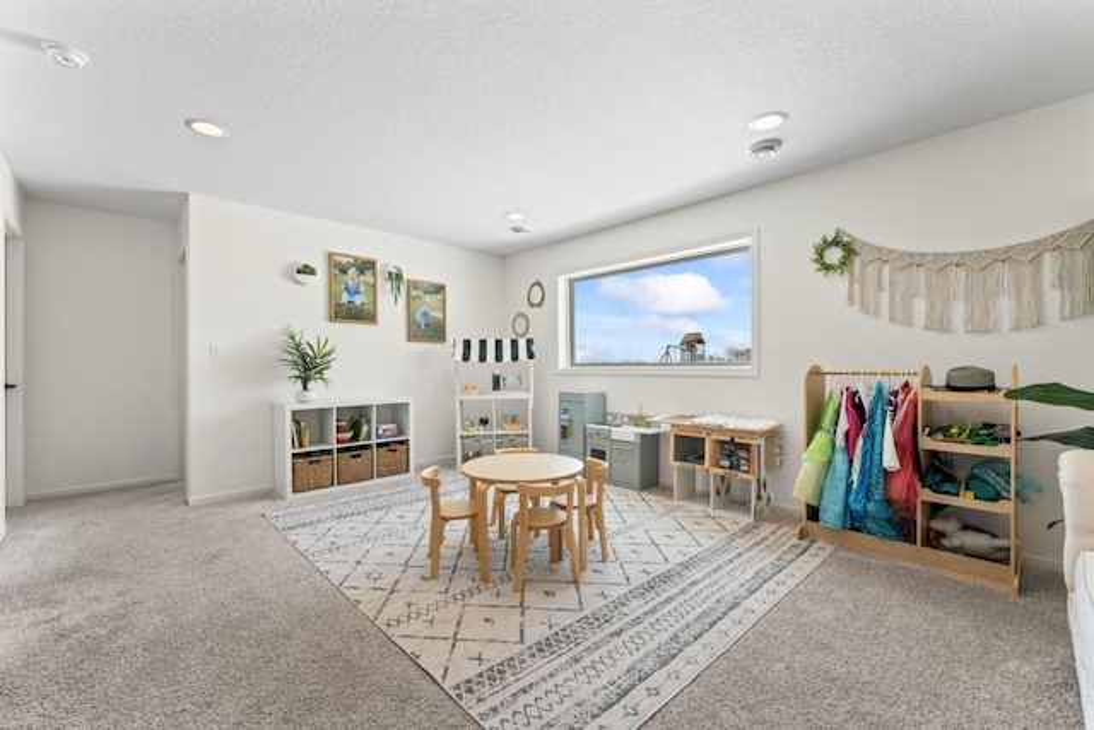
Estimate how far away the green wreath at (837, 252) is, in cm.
333.3
